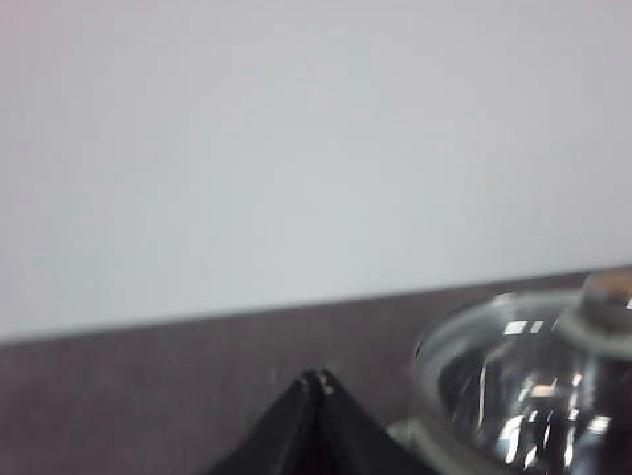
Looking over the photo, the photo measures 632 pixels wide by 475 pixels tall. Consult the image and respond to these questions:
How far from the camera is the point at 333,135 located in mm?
783

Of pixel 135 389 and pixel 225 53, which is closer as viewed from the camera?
pixel 135 389

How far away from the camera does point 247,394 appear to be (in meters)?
0.624

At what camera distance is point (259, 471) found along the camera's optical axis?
8.5 centimetres

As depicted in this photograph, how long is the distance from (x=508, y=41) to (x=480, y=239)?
0.266 meters

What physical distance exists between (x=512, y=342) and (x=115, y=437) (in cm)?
37.6

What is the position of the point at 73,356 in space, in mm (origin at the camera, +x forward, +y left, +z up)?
(742, 300, -147)

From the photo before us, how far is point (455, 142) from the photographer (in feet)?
2.667

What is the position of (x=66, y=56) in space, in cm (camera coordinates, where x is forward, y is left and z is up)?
(70.7, 28.6, 20.7)

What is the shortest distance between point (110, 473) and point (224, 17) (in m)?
0.508

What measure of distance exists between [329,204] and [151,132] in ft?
0.802

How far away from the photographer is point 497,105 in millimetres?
805

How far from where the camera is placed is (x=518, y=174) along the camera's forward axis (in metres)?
0.843

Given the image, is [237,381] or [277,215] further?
[277,215]

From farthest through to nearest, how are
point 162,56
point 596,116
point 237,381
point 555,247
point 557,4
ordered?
point 555,247
point 596,116
point 557,4
point 162,56
point 237,381

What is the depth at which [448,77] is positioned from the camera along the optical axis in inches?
30.80

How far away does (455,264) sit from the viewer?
0.877 m

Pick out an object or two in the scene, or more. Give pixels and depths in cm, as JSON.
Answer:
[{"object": "lid", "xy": [570, 402], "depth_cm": 42.4}]
